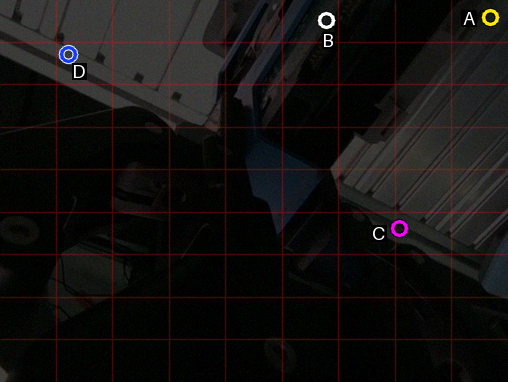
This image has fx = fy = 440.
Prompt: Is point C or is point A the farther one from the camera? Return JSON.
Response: {"result": "point C"}

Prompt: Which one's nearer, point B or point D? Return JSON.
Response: {"result": "point B"}

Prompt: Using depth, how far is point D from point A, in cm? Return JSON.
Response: {"result_cm": 39.1}

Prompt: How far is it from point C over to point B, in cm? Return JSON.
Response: {"result_cm": 43.1}

